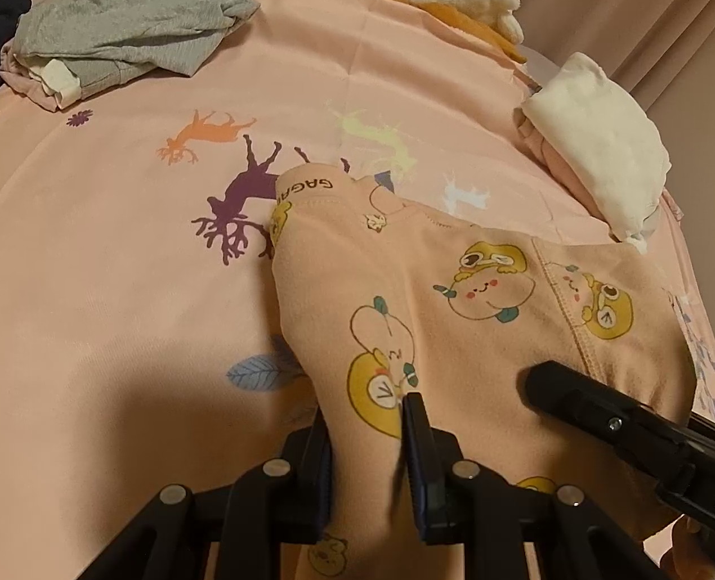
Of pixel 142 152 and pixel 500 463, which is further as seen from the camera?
pixel 142 152

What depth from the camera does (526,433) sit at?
0.112 m

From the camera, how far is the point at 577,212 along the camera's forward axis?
39.2cm

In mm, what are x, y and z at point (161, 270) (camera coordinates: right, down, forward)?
(-99, -12, 155)

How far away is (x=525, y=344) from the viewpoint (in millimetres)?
126

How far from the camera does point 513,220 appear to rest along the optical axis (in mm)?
307

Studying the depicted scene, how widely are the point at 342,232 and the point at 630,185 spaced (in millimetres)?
487

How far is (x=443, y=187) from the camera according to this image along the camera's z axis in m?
0.288

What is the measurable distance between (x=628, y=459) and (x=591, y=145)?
450 mm

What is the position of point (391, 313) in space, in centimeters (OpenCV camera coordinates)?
(1.2, 0.8, 12.5)

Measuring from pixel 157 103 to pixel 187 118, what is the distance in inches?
1.69

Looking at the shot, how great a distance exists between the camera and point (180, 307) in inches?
5.88

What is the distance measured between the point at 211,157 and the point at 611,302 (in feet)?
0.825

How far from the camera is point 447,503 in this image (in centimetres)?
6.7

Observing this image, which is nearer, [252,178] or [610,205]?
[252,178]

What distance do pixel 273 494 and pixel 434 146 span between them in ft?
1.111

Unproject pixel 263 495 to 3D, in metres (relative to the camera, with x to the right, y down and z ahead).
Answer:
(-0.022, 0.046, 0.065)

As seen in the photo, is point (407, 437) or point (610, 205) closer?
point (407, 437)

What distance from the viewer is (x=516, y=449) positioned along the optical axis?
110mm

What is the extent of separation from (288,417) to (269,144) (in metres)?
0.197

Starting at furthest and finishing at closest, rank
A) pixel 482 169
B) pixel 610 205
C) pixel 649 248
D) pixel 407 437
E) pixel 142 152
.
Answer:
pixel 649 248
pixel 610 205
pixel 482 169
pixel 142 152
pixel 407 437

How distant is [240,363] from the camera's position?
145 millimetres

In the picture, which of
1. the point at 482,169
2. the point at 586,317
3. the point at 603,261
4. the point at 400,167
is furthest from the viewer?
the point at 482,169
